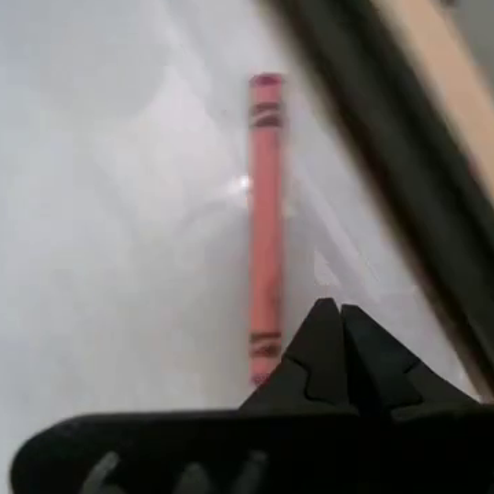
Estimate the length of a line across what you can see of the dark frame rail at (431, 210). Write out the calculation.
Actual size ≈ 2.4 cm
Edge pixels: (401, 228), (478, 184)
Apparent size = √((478 - 401)² + (228 - 184)²) = 89 px
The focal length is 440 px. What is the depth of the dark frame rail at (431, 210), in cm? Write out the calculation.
Distance from the camera = focal length · actual size / apparent size = 440 · 2.4 / 89 = 11.9 cm
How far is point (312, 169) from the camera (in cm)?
12.6
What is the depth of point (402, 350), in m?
0.08
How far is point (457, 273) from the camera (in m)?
0.12
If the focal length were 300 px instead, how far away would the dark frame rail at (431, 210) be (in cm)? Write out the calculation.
Distance from the camera = focal length · actual size / apparent size = 300 · 2.4 / 89 = 8.1 cm
